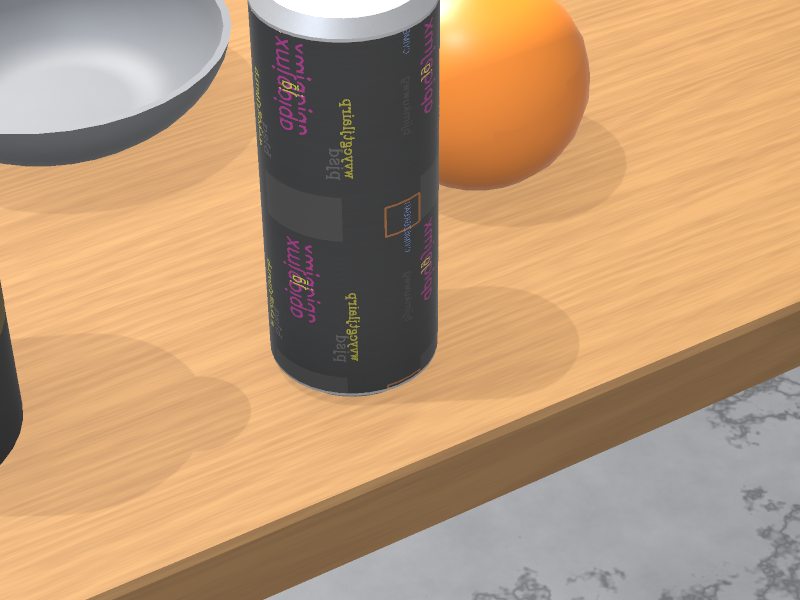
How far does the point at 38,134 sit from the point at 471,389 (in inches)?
6.87

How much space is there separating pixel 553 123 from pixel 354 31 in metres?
0.15

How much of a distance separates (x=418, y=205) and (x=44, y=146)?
0.16m

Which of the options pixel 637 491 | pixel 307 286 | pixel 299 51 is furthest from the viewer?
pixel 637 491

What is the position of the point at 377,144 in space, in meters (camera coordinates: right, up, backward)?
(-0.006, 0.043, -0.513)

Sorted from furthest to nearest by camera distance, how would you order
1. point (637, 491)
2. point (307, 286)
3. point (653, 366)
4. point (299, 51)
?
point (637, 491), point (653, 366), point (307, 286), point (299, 51)

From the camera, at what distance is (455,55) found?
612 mm

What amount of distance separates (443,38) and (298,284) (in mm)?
114

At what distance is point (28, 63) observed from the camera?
0.72 meters

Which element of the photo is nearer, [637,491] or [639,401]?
[639,401]

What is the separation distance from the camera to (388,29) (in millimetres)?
493

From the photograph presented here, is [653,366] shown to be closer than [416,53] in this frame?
No

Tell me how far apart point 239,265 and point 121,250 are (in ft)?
0.14

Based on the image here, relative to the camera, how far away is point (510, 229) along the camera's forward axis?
0.64 metres

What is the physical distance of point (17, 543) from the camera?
1.730ft

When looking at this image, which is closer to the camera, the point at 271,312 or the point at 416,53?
the point at 416,53

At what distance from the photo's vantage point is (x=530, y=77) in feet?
2.02

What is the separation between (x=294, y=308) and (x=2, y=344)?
0.09 m

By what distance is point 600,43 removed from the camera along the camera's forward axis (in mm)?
738

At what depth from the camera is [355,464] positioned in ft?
1.81

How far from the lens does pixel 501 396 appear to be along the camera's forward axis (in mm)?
575

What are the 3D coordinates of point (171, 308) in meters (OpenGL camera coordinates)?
(-0.075, -0.003, -0.609)

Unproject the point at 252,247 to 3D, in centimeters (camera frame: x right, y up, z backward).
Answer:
(-5.0, 1.8, -63.5)
